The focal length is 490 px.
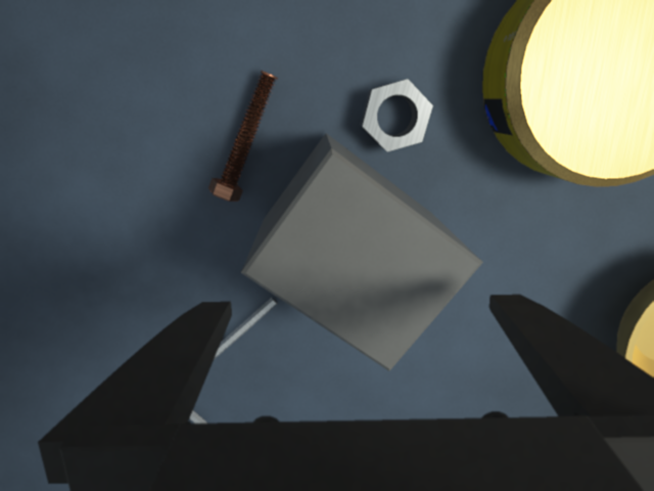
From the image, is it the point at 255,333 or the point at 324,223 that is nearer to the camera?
the point at 324,223

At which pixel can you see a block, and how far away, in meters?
[358, 255], 0.153 meters

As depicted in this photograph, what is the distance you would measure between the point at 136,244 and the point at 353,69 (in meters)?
0.125

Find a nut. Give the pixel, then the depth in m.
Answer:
[416, 120], 0.204 m

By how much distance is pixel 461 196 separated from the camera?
225mm

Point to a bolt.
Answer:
(242, 142)

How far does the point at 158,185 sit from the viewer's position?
22.1cm

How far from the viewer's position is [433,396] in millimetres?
255

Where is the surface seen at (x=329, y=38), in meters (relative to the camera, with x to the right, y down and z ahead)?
(0.001, -0.086, 0.205)

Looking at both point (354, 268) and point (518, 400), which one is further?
point (518, 400)

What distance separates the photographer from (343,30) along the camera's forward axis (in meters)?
0.204

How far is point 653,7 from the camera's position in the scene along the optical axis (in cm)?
17.2

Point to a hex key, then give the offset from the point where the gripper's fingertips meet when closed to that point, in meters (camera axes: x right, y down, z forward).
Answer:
(236, 336), offset (-0.053, 0.027, 0.099)

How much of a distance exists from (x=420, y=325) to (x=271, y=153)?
0.340ft

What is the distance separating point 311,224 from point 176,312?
11.8cm

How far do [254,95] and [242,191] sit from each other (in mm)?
41

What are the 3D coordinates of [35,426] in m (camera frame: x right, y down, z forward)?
(-0.150, 0.093, 0.254)

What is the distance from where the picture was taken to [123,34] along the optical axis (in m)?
0.203

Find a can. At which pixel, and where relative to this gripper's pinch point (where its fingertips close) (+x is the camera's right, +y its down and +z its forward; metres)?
(574, 88), offset (0.081, -0.074, 0.041)

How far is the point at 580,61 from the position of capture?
6.96 inches

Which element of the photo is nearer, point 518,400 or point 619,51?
point 619,51

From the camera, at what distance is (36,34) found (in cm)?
20.2
